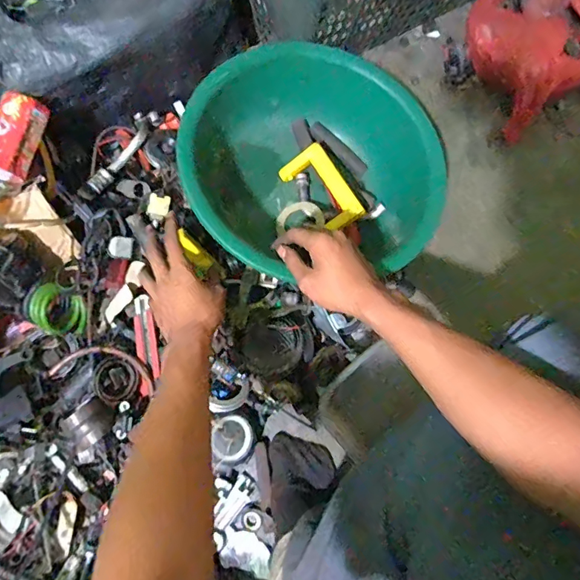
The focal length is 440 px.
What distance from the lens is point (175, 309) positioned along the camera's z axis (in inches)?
20.01

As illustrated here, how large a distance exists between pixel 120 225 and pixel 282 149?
11.15 inches

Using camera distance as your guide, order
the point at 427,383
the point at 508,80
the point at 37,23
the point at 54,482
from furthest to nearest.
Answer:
the point at 508,80 → the point at 54,482 → the point at 37,23 → the point at 427,383

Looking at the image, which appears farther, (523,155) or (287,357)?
(523,155)

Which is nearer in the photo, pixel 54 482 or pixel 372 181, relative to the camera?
pixel 54 482

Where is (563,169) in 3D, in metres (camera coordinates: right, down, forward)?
(0.467, -0.210, 0.767)

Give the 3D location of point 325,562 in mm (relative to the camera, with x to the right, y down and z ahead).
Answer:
(38, 297, 526)

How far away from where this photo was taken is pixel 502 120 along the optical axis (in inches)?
29.57

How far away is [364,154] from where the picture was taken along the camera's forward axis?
710mm

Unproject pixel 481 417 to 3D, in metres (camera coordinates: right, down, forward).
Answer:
(0.162, 0.106, 0.399)

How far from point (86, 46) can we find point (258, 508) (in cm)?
66.0

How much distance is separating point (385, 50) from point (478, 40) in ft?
0.50

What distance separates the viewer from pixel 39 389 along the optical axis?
56.6 cm

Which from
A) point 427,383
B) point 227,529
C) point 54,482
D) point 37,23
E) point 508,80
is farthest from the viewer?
point 508,80

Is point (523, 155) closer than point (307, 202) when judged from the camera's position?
No

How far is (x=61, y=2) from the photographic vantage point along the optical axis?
52.0cm

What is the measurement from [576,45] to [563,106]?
0.11 meters

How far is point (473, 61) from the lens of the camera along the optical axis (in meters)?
0.73

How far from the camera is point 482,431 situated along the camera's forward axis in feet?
1.31

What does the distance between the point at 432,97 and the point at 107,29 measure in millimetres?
542

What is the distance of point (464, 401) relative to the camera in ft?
1.35

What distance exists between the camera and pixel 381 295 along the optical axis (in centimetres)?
47.4

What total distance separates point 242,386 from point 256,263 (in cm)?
21.2
